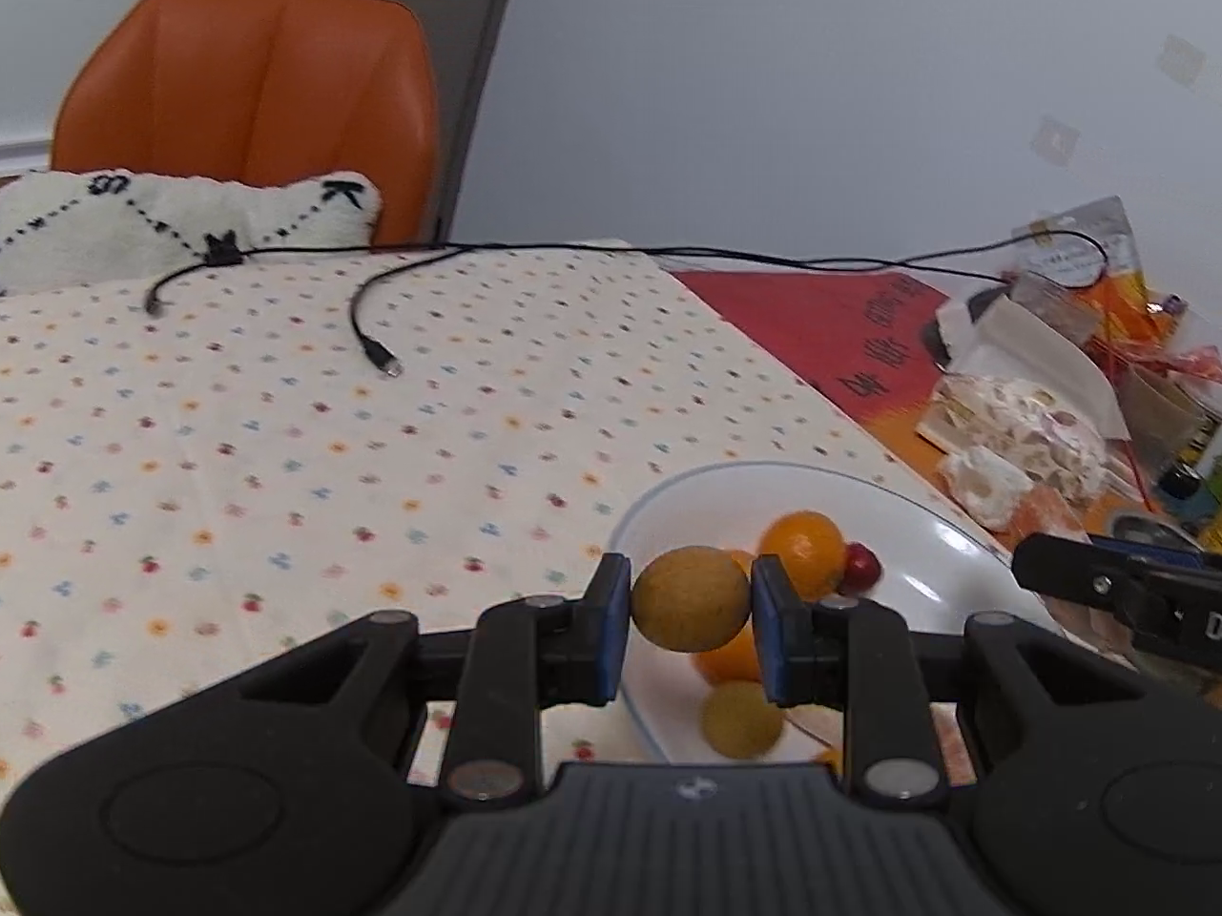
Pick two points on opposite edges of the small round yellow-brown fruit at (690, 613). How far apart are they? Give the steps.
Physical span ≈ 2.3 cm
Edge pixels: (690, 546), (690, 652)
Span in pixels = 652 - 546 = 106 px
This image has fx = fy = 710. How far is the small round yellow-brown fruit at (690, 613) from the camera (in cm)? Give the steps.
Distance = focal length · physical span / span in pixels = 710 · 2.3 / 106 = 15.4 cm
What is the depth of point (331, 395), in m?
0.31
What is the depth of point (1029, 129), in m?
0.79
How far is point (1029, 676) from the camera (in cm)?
7.7
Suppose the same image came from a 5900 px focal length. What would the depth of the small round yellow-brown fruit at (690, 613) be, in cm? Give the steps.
Distance = focal length · physical span / span in pixels = 5900 · 2.3 / 106 = 128.0 cm
